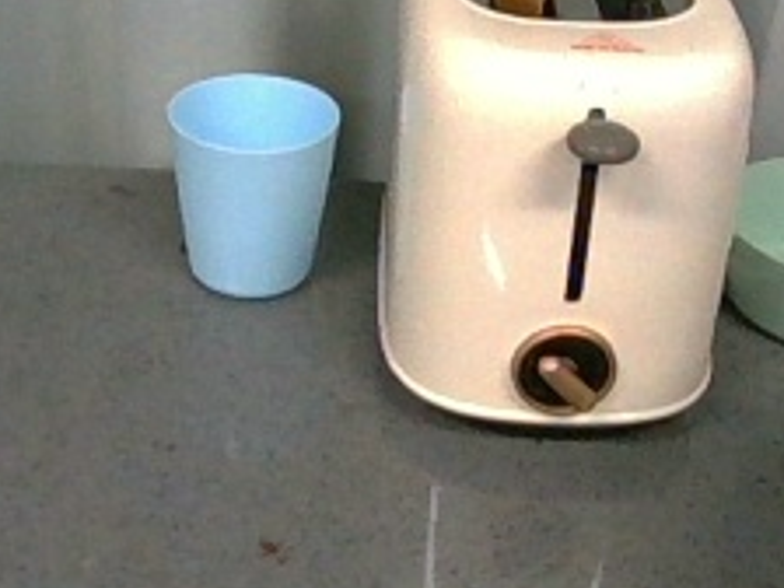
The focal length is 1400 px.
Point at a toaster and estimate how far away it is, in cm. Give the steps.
Position in the image: (572, 141)
Edges: (396, 145), (741, 173)
Size in the image = √((741 − 396)² + (173 − 145)²) = 346 px
Real size ≈ 12.8 cm
Depth = focal length × real size / size in the image = 1400 × 12.8 / 346 = 51.8 cm
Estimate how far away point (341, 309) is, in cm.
65.6
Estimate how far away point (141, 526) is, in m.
0.522
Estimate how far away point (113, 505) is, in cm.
53.2
